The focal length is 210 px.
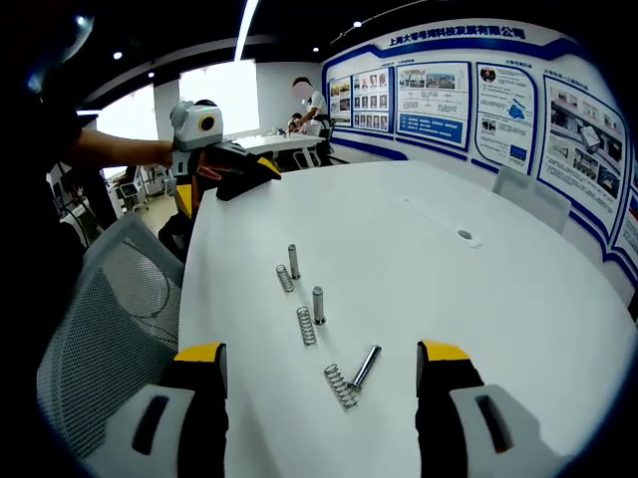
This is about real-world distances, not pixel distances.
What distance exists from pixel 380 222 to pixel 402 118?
8.757 ft

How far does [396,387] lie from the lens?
0.175 m

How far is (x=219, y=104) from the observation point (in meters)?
3.194

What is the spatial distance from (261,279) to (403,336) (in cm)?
22.6

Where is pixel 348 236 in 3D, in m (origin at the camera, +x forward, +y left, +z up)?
(0.422, -0.052, 0.021)

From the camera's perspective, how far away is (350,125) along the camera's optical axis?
3458 mm

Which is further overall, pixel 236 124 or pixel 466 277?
pixel 236 124

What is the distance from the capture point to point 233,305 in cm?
27.9

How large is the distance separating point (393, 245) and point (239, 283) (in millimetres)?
286

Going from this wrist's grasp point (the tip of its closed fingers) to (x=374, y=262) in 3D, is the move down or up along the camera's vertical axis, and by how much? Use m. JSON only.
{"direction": "up", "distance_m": 0.035}

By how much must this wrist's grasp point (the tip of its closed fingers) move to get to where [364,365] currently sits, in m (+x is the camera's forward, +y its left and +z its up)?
(0.070, -0.040, -0.066)

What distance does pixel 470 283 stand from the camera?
0.959ft

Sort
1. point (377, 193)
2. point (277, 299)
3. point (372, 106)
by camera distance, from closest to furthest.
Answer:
1. point (277, 299)
2. point (377, 193)
3. point (372, 106)

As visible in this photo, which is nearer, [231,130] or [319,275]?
[319,275]

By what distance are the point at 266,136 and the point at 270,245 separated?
3.158m

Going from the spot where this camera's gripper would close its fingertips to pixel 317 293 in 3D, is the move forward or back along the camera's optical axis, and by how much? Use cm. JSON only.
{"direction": "forward", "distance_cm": 9.8}

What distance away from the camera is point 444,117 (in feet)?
5.682

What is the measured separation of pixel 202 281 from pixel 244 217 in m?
0.239

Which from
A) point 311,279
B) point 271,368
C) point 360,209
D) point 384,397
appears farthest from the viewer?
point 360,209

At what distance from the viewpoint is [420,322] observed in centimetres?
24.5

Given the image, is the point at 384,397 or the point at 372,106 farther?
the point at 372,106

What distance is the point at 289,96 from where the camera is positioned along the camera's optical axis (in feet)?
12.066

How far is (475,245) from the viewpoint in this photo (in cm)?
38.2

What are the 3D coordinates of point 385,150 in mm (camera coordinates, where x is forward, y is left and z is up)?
(2884, -958, 1469)

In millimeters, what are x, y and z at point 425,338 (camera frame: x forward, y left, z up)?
(223, -128, -114)

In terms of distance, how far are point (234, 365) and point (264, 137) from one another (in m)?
3.262

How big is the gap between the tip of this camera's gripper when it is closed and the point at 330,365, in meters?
0.104
